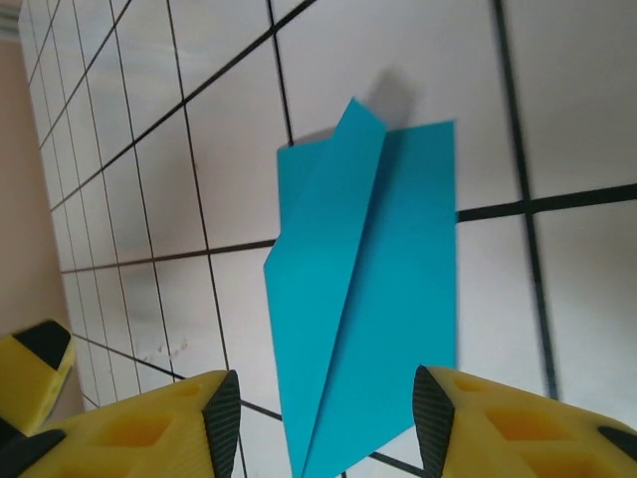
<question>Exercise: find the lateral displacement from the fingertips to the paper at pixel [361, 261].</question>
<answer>Around 1.6 cm to the right.</answer>
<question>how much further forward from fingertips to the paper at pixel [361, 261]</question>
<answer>About 7.5 cm along the axis.</answer>
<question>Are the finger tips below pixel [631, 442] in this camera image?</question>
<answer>No.</answer>
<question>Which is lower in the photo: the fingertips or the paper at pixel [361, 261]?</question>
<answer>The fingertips are lower in the photo.</answer>
